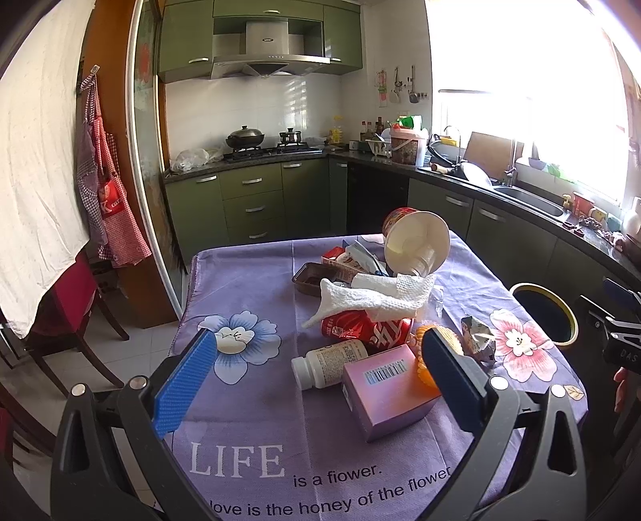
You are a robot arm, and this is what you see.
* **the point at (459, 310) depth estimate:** 14.5 in
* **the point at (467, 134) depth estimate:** 51.4 in
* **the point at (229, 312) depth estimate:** 15.1 in
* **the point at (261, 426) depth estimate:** 8.7 in
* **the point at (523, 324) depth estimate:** 12.4 in
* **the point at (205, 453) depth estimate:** 7.1 in
